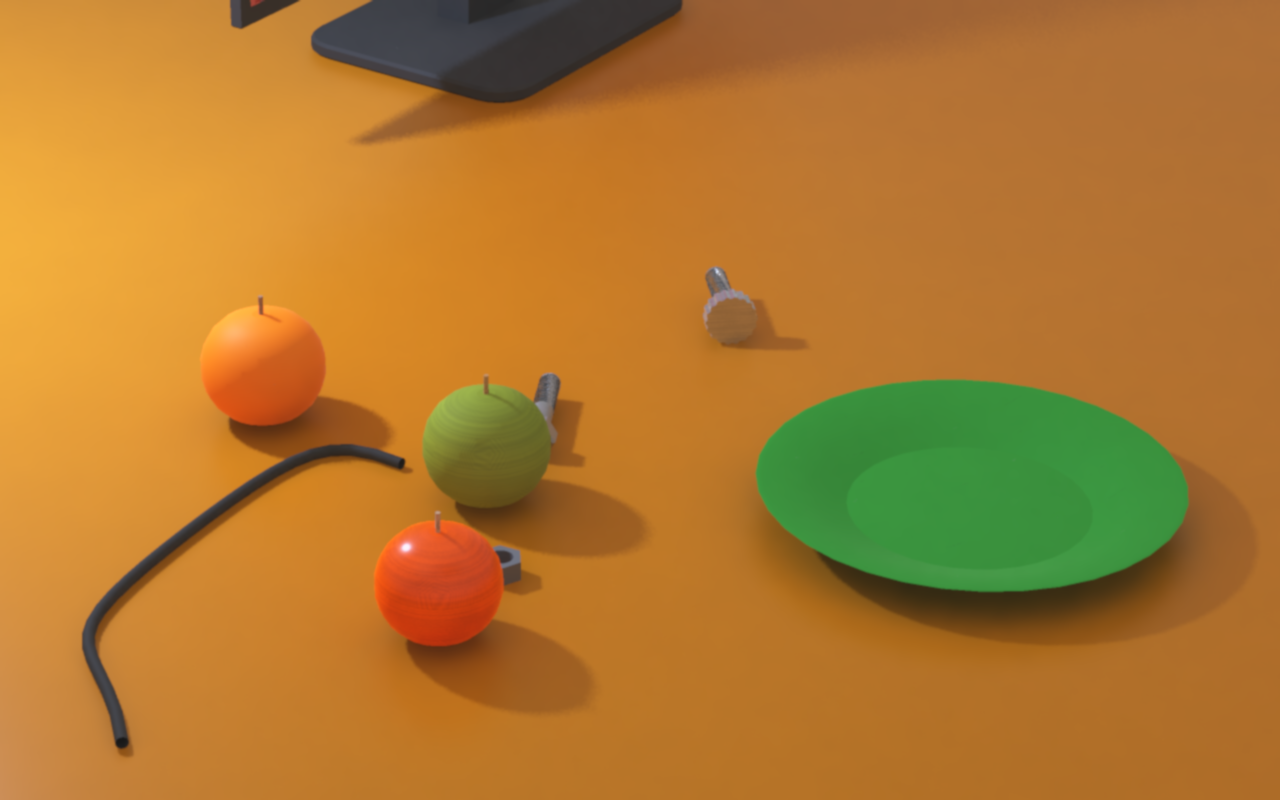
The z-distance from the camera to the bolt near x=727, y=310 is 1.87 meters.
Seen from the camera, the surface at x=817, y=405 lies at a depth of 1.78 meters.
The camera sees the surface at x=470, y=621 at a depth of 1.58 meters.
